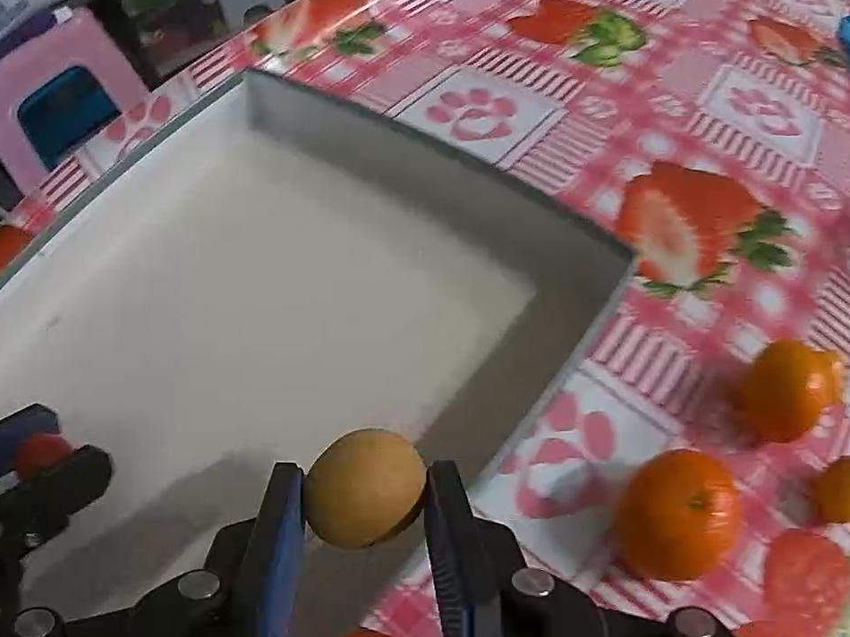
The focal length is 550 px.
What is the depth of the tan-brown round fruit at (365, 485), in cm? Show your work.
True span ≈ 2.5 cm
Endpoints: (365, 428), (365, 546)
Apparent span = 546 - 428 = 118 px
Depth = focal length × true span / apparent span = 550 × 2.5 / 118 = 11.7 cm
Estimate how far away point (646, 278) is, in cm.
19.4
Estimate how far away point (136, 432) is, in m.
0.20
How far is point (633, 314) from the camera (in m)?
0.19
